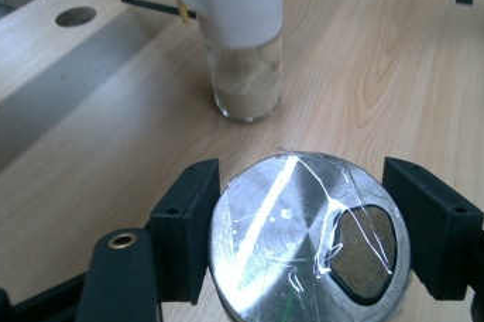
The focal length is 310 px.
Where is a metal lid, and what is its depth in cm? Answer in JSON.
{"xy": [309, 253], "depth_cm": 7.7}
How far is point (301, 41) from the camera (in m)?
0.508
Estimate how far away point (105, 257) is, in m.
0.062
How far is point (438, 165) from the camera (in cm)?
35.5
